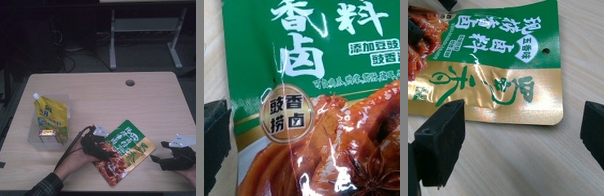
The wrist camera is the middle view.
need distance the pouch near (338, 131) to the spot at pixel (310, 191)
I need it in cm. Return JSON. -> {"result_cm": 2.7}
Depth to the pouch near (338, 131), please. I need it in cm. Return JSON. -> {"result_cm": 9.8}
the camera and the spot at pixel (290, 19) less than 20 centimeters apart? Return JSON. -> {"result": true}
